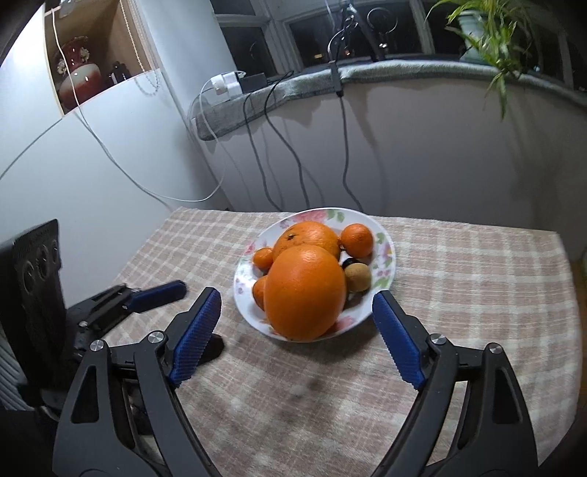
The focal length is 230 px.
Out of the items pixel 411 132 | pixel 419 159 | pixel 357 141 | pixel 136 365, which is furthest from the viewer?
pixel 357 141

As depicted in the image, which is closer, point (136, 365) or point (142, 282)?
point (136, 365)

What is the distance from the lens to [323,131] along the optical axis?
425 mm

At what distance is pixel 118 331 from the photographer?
0.272 m

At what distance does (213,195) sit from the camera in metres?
0.674

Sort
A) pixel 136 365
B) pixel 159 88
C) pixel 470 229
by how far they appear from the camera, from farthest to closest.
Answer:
pixel 159 88
pixel 470 229
pixel 136 365

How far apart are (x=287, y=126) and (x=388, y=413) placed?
0.501 m

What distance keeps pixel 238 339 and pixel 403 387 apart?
0.175 m

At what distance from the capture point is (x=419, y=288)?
8.00 inches

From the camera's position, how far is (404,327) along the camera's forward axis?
76mm

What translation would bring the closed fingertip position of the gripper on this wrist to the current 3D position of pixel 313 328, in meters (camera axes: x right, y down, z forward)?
(0.012, 0.034, 0.024)

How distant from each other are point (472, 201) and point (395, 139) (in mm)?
214

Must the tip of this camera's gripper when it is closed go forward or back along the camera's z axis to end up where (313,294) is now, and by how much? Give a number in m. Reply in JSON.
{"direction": "forward", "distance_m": 0.020}

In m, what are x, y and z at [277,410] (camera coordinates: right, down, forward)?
(-0.015, 0.157, 0.153)

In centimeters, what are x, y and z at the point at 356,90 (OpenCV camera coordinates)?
(10.9, -25.1, 33.5)

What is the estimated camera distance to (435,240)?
238 millimetres

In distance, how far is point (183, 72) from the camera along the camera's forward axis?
482 millimetres

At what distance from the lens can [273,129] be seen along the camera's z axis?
0.467 meters

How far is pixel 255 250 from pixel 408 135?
334 millimetres

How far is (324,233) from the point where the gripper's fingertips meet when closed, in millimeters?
103

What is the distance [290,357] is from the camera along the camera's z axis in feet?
0.635

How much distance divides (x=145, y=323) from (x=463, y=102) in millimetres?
628

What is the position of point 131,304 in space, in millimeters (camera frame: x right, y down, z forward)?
(-137, 61, 145)

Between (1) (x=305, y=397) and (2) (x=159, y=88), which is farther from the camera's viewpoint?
(2) (x=159, y=88)

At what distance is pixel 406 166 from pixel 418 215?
12.6cm

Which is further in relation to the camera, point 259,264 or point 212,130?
point 212,130

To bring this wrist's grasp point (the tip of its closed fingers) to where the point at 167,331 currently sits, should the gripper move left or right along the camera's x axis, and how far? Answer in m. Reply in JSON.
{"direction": "left", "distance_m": 0.052}
